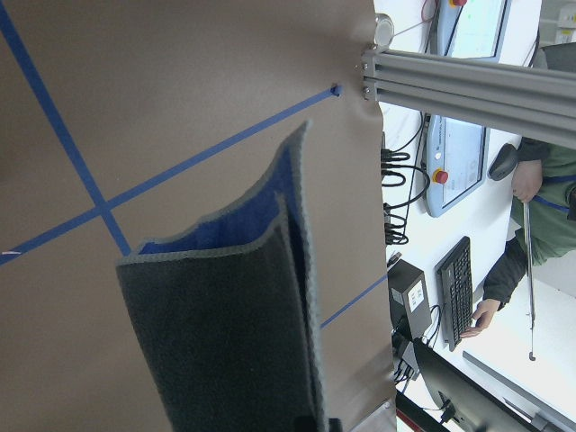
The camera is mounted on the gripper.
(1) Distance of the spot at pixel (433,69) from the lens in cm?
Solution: Looks like 48.3 cm.
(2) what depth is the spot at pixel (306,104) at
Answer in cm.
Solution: 53.9 cm.
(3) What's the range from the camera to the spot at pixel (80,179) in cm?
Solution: I'd say 40.2 cm.
